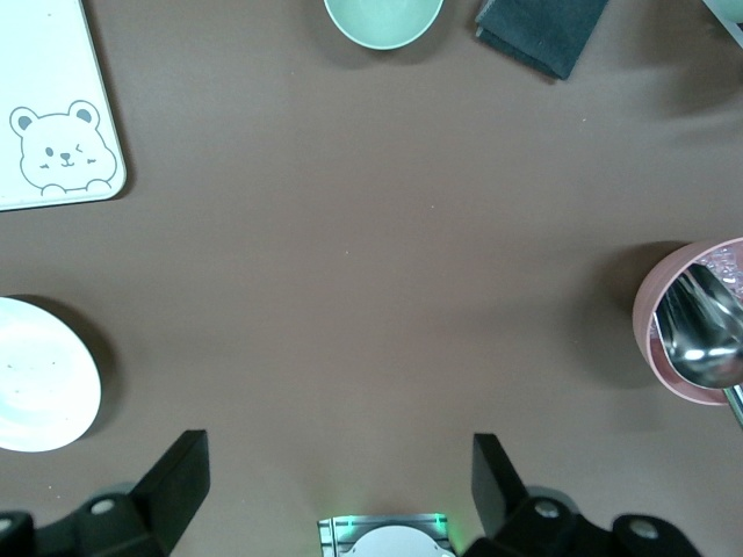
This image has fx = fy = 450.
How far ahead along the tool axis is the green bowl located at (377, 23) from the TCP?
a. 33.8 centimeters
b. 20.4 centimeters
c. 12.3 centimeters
a
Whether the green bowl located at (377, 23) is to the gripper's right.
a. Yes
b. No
a
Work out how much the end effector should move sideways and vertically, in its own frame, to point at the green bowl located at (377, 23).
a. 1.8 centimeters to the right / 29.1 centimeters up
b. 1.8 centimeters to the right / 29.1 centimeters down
a
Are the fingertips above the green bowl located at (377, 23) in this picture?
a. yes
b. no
b
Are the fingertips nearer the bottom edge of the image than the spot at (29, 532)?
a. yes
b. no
b
